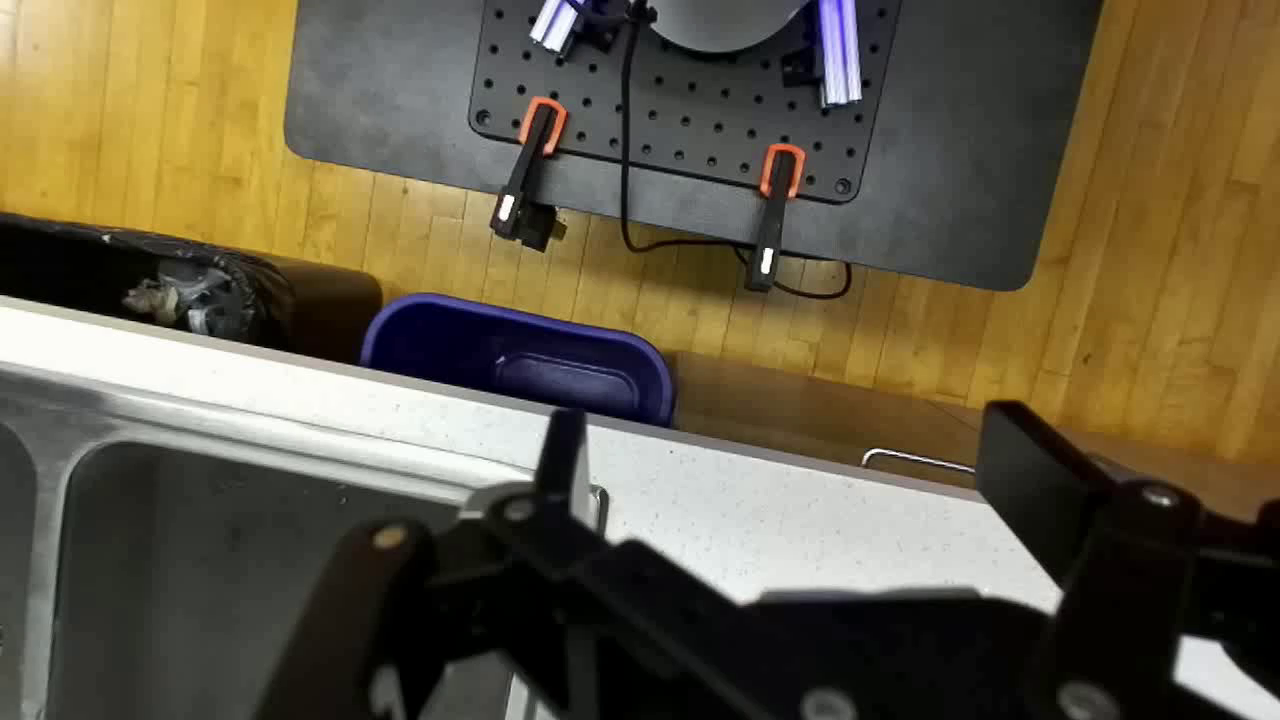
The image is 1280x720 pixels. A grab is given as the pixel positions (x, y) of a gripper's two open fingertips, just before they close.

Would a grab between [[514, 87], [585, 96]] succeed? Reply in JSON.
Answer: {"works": false, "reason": "slips"}

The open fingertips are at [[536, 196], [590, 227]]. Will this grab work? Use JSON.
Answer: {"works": false, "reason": "misses"}

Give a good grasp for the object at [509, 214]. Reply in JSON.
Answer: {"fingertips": [[509, 161], [548, 175]]}

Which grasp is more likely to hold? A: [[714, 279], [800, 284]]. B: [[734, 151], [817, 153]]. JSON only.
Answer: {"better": "A", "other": "off_balance"}

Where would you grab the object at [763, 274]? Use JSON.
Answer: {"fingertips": [[747, 213], [796, 222]]}

